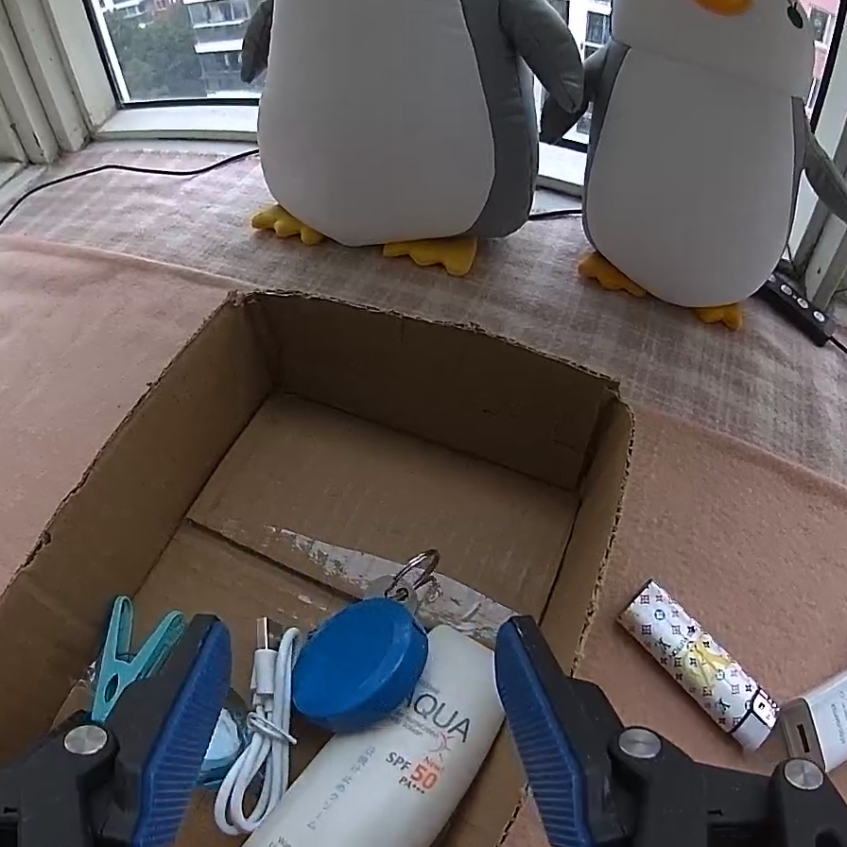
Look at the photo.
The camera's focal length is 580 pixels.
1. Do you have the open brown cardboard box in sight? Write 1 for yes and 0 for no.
1
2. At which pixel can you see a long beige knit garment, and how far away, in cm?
No long beige knit garment visible.
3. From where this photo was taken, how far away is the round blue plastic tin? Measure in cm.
~18.2 cm.
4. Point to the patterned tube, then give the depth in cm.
(695,665), 18.7 cm
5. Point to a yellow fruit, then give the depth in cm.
Not in view.
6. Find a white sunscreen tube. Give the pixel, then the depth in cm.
(359,804), 15.5 cm
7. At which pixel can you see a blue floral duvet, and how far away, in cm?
No blue floral duvet in this image.
